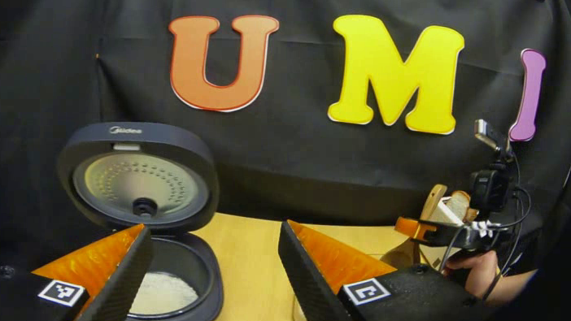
<question>In terms of distance to the camera, which is greater: the spot at pixel (326, 245) or the spot at pixel (168, 240)? Format: JSON</question>
<answer>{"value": "spot at pixel (168, 240)"}</answer>
<question>Give me the depth of the open rice cooker. (Unit: cm) Format: JSON</question>
<answer>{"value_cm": 34.9}</answer>
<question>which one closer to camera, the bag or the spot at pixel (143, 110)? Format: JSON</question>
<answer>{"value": null}</answer>
<question>How far is the spot at pixel (198, 298) from where the picture was taken? (Unit: cm) Format: JSON</question>
<answer>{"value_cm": 27.7}</answer>
